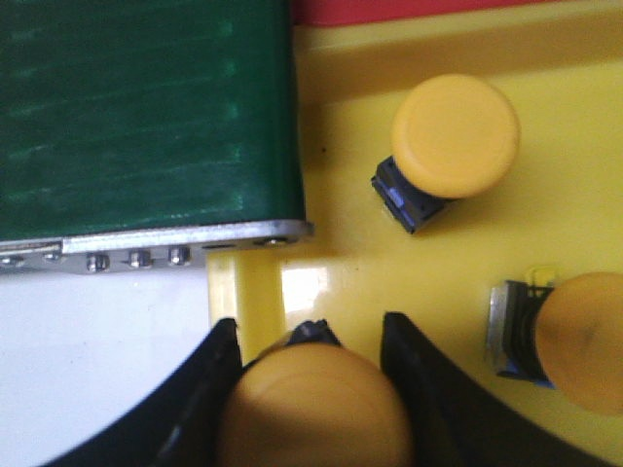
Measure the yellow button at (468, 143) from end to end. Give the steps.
True size ≈ 3.7 cm
Opposite edges: (399, 109), (510, 164)
Size in the image = √((510 − 399)² + (164 − 109)²) = 124 px
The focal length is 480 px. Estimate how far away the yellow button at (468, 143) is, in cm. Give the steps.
Distance = focal length × true size ÷ size in the image = 480 × 3.7 ÷ 124 = 14.3 cm
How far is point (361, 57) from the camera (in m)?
0.21
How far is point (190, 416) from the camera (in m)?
0.07
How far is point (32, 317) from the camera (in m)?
0.23
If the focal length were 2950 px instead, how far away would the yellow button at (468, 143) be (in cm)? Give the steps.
Distance = focal length × true size ÷ size in the image = 2950 × 3.7 ÷ 124 = 88.0 cm
